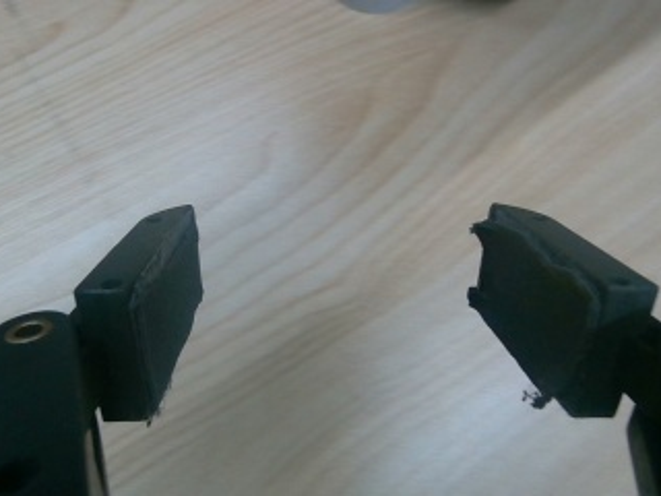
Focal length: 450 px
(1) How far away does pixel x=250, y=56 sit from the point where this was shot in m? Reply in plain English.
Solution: From the viewpoint of this photo, pixel x=250, y=56 is 0.198 meters away.
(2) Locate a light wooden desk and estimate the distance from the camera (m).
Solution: x=317, y=125, 0.191 meters
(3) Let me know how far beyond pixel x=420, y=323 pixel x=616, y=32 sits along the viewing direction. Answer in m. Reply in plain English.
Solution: The depth offset of pixel x=616, y=32 relative to pixel x=420, y=323 is 0.060 meters.
